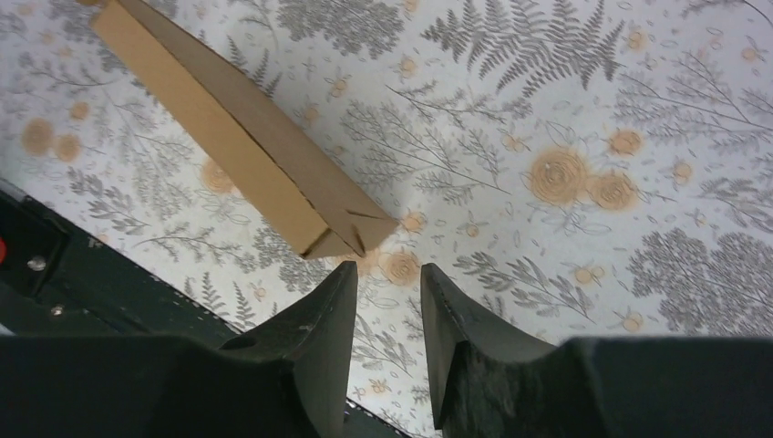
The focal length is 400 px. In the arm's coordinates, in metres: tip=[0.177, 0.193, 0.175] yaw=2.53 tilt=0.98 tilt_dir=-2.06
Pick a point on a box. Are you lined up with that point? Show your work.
Box: at (331, 223)
Spot straight below the gripper: (431, 265)
Gap right in the picture ≈ -0.030 m
Gap up in the picture ≈ 0.022 m
Picture right, in the arm's axes = (cos(yaw), sin(yaw)) = (cos(2.53), sin(2.53)) = (-0.819, 0.574)
Picture up, in the arm's axes = (-sin(yaw), cos(yaw)) = (-0.574, -0.819)
Move = gap right × picture right + gap up × picture up = -0.030 × (-0.819, 0.574) + 0.022 × (-0.574, -0.819) = (0.012, -0.035) m
Goal = tip + move = (0.177, 0.193) + (0.012, -0.035) = (0.189, 0.158) m
Distance to move = √(0.012² + (-0.035)²) = 0.037 m
Lined up (within 0.02 m)? 0.037 ≥ 0.02, so no
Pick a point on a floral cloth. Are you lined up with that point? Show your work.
Floral cloth: at (549, 127)
Spot straight below the gripper: (431, 265)
Gap right in the picture ≈ 0.095 m
Gap up in the picture ≈ 0.108 m
Picture right, in the arm's axes = (cos(yaw), sin(yaw)) = (cos(2.53), sin(2.53)) = (-0.819, 0.574)
Picture up, in the arm's axes = (-sin(yaw), cos(yaw)) = (-0.574, -0.819)
Move = gap right × picture right + gap up × picture up = 0.095 × (-0.819, 0.574) + 0.108 × (-0.574, -0.819) = (-0.140, -0.034) m
Goal = tip + move = (0.177, 0.193) + (-0.140, -0.034) = (0.037, 0.159) m
Distance to move = √((-0.140)² + (-0.034)²) = 0.144 m
Lined up (within 0.02 m)? 0.144 ≥ 0.02, so no
